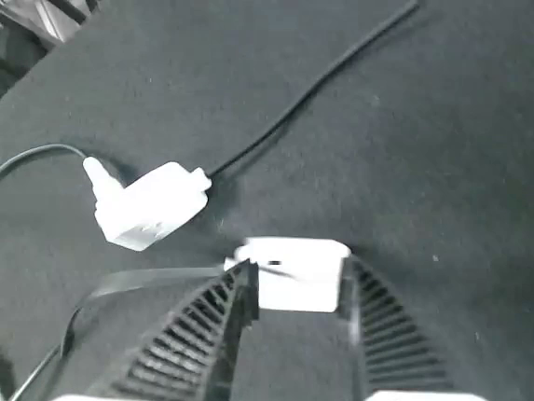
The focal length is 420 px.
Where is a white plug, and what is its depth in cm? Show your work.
Pixel: (137, 214)
Edges: (96, 203), (202, 209)
Size in the image = √((202 - 96)² + (209 - 203)²) = 106 px
Real size ≈ 5.3 cm
Depth = focal length · real size / size in the image = 420 · 5.3 / 106 = 21.0 cm
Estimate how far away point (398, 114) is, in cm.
19.5
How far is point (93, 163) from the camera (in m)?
0.234
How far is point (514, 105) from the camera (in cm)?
18.0
